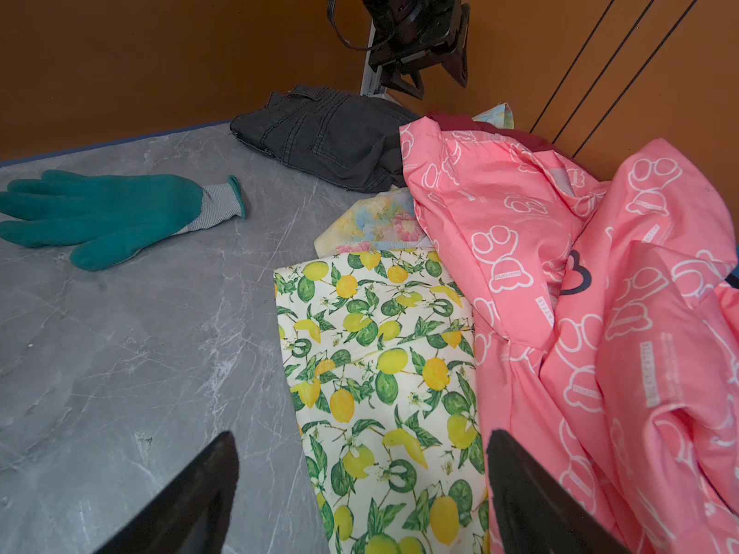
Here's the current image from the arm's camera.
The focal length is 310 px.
### Point to the green glove, then give the depth in centimetres.
106,215, 31.0cm

### Tell me the distance from the viewpoint to the lemon-print fabric @ 385,358. I need it in centimetres.
About 25.3cm.

